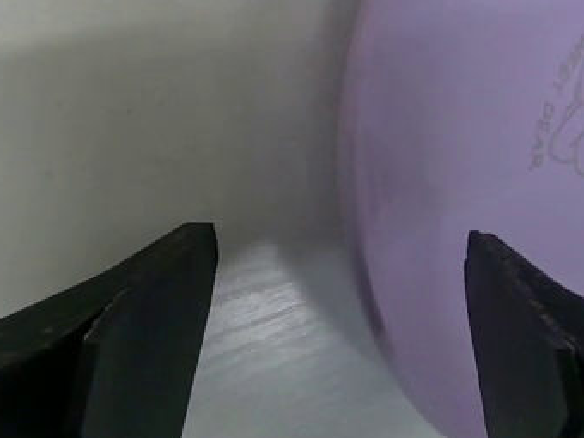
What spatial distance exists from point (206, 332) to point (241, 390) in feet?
0.061

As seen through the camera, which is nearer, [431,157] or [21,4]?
[21,4]

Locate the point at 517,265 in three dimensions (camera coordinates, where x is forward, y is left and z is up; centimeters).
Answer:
(11.4, -3.9, -0.8)

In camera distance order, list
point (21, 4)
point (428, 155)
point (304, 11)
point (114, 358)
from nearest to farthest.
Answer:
1. point (114, 358)
2. point (21, 4)
3. point (304, 11)
4. point (428, 155)

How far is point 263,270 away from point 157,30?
0.060m

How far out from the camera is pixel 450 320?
0.189 metres

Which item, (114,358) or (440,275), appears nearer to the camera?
(114,358)

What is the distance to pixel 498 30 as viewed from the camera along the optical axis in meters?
0.170

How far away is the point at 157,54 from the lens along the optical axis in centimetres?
14.0

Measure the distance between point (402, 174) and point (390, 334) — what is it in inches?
1.64

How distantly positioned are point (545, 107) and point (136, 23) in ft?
0.371

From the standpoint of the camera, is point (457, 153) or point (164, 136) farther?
point (457, 153)

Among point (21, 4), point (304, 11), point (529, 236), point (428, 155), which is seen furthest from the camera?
point (529, 236)

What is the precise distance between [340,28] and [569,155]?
0.084m

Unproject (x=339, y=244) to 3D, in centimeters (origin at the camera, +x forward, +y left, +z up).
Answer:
(16.9, -1.2, -0.6)

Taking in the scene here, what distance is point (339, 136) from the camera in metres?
0.161

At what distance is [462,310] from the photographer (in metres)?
0.189

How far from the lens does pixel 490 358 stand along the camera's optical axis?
0.381 feet

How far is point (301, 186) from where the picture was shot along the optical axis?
0.161 meters

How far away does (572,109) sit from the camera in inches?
7.37

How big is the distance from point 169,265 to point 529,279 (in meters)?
0.062

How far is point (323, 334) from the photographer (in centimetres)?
17.4

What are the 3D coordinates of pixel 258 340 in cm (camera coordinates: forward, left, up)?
(16.7, 0.8, -2.9)
